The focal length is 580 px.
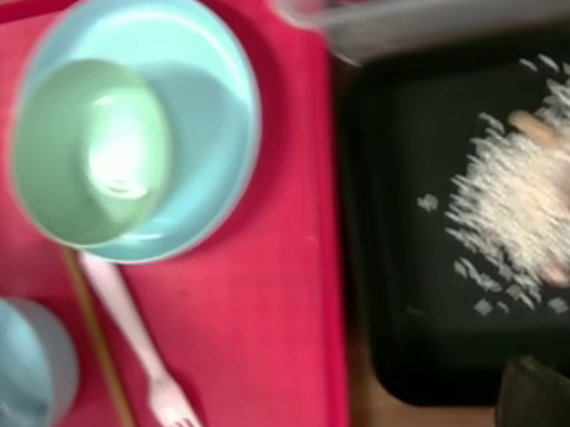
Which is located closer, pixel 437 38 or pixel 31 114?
pixel 437 38

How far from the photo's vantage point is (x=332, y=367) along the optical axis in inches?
14.06

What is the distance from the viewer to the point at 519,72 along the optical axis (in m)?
0.325

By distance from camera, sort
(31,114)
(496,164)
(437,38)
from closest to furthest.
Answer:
(437,38) → (496,164) → (31,114)

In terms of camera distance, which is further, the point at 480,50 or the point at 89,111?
the point at 89,111

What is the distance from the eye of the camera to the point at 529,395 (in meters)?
0.091

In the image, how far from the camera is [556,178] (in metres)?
0.321

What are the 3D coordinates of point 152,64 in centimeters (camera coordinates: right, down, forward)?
(-9.1, -10.1, 38.1)

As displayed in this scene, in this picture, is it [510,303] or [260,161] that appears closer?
[510,303]

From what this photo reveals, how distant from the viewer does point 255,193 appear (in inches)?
14.57

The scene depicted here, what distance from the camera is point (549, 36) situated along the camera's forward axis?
0.307 meters

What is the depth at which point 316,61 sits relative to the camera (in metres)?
0.349

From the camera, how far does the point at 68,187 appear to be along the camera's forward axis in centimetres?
39.3

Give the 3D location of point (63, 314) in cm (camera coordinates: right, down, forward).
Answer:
(-16.3, 7.4, 41.4)

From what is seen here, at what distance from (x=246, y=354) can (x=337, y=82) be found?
18.1 centimetres

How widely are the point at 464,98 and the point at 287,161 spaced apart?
0.109 metres

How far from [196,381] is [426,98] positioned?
23.2cm

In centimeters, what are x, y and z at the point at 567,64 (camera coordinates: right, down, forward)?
(15.0, -8.0, 31.8)

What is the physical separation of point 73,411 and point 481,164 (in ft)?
1.064

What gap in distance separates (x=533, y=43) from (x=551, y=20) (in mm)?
19

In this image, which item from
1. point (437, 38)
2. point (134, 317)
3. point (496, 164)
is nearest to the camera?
point (437, 38)

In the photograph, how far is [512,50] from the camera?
1.039ft

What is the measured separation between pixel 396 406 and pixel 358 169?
0.465 ft
